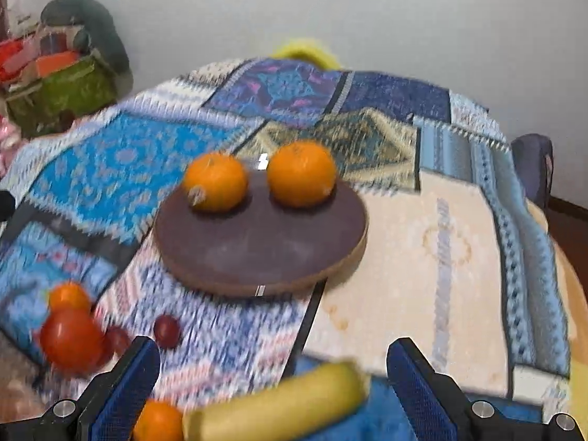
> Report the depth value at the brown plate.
Maybe 279 mm.
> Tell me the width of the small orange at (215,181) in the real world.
Maybe 62 mm.
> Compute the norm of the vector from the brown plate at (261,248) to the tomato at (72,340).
About 170 mm.
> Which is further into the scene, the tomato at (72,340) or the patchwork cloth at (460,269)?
the patchwork cloth
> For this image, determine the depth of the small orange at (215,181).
Around 284 mm.
